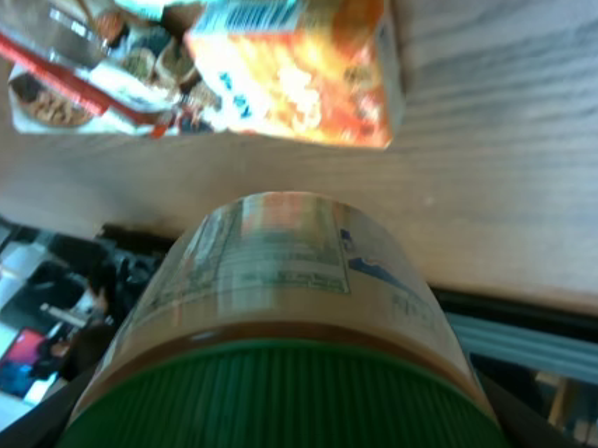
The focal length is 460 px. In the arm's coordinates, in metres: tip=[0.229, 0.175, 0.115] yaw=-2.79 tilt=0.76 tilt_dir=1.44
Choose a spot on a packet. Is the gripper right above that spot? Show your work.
Packet: at (296, 60)
Where the gripper would land: (446, 15)
Offset right in the image ~ -0.043 m
Offset up in the image ~ -0.014 m
Image right, in the arm's axes = (cos(yaw), sin(yaw)) = (cos(-2.79), sin(-2.79)) = (-0.939, -0.344)
Image up, in the arm's axes = (-sin(yaw), cos(yaw)) = (0.344, -0.939)
Move = offset right * image right + offset up * image up = -0.043 * (-0.939, -0.344) + (-0.014) * (0.344, -0.939) = (0.036, 0.028) m
Goal = tip + move = (0.229, 0.175) + (0.036, 0.028) = (0.265, 0.203) m
Distance to move = sqrt(0.036**2 + 0.028**2) = 0.046 m
Lined up (within 0.02 m)? 0.046 >= 0.02, so no
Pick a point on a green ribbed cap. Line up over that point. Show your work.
Green ribbed cap: at (286, 403)
Where the gripper would land: (446, 15)
Offset right in the image ~ 0.003 m
Offset up in the image ~ 0.040 m (as if seen from straight overhead; perspective puts the point's pixel below the landing spot)
Image right, in the arm's axes = (cos(yaw), sin(yaw)) = (cos(-2.79), sin(-2.79)) = (-0.939, -0.344)
Image up, in the arm's axes = (-sin(yaw), cos(yaw)) = (0.344, -0.939)
Move = offset right * image right + offset up * image up = 0.003 * (-0.939, -0.344) + 0.040 * (0.344, -0.939) = (0.011, -0.039) m
Goal = tip + move = (0.229, 0.175) + (0.011, -0.039) = (0.240, 0.136) m
Distance to move = sqrt(0.011**2 + (-0.039)**2) = 0.041 m
Lined up already (within 0.02 m)? 0.041 >= 0.02, so no
